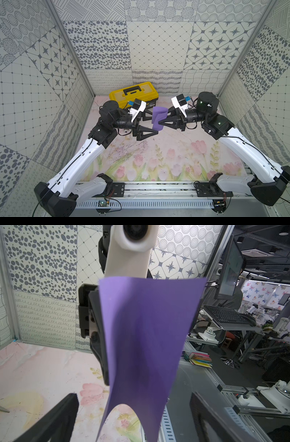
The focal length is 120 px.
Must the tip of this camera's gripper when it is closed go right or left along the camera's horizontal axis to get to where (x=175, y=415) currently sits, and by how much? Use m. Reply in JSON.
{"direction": "right", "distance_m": 0.138}

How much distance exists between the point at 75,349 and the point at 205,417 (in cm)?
87.7

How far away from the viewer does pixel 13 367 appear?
1.658ft

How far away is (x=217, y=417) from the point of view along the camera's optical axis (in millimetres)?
73

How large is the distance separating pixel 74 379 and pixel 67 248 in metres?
0.59

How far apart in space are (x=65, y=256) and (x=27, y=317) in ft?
1.35

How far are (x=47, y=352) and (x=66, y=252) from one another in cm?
50.7

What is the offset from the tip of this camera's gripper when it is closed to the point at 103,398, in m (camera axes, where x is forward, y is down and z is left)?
(0.431, 0.218, 0.175)

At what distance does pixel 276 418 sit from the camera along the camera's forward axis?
737 mm

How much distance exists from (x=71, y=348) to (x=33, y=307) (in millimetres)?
312

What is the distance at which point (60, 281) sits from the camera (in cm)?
60.3

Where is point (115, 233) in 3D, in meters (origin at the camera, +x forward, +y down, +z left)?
(0.091, -0.073, 0.023)

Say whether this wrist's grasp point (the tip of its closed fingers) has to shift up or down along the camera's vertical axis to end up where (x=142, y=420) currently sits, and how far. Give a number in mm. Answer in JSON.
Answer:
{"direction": "down", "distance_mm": 18}

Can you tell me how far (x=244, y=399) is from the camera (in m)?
0.75

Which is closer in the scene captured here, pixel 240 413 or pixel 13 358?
pixel 13 358

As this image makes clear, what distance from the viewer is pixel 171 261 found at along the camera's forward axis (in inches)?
25.51

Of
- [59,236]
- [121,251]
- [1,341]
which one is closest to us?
[121,251]

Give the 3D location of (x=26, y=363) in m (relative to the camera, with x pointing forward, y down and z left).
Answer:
(0.541, 0.138, 0.574)

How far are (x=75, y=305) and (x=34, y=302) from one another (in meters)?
0.23

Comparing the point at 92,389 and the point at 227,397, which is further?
the point at 227,397

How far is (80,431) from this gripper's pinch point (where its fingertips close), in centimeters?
45.9

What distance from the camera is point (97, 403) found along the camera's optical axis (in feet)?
1.64

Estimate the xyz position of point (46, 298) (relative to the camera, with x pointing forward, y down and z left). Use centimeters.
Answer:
(62.9, -18.4, 55.2)

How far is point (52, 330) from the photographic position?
0.71 meters

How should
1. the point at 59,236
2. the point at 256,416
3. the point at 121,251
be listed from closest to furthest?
the point at 121,251 < the point at 59,236 < the point at 256,416

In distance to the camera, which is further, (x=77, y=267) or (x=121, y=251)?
(x=77, y=267)

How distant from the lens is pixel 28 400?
424 millimetres
